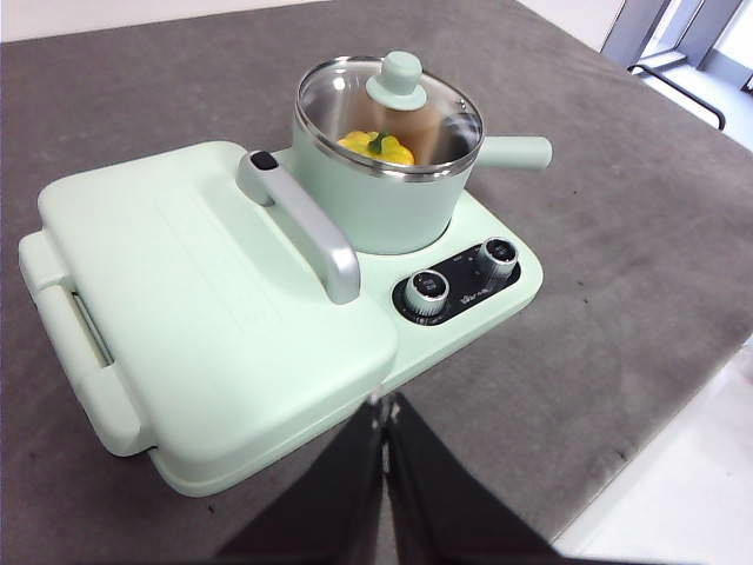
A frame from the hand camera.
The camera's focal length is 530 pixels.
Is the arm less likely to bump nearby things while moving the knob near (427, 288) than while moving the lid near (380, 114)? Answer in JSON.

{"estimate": "yes"}

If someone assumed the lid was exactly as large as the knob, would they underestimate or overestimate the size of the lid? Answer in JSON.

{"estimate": "underestimate"}

